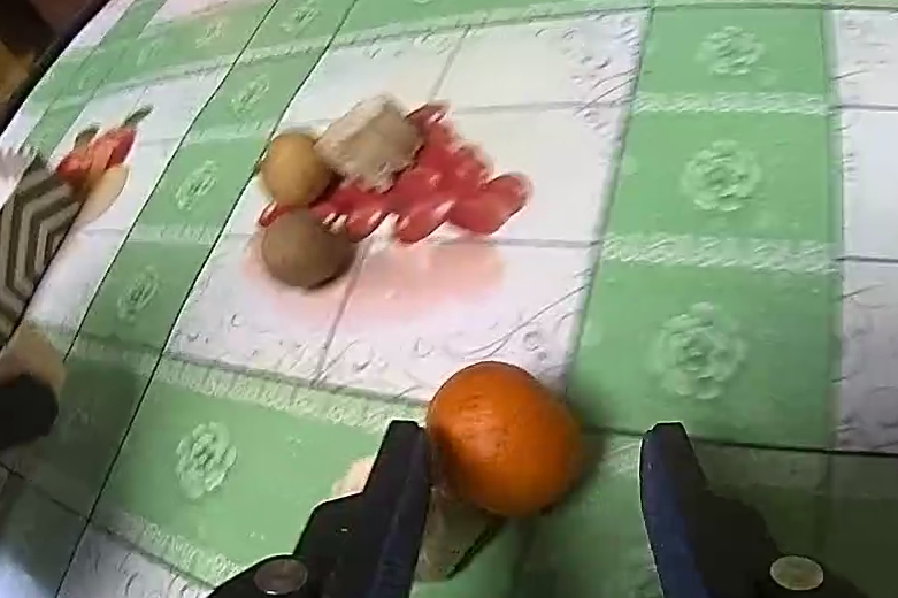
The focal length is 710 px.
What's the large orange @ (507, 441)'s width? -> Roughly 3.1cm.
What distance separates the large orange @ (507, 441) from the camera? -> Roughly 12.4cm.
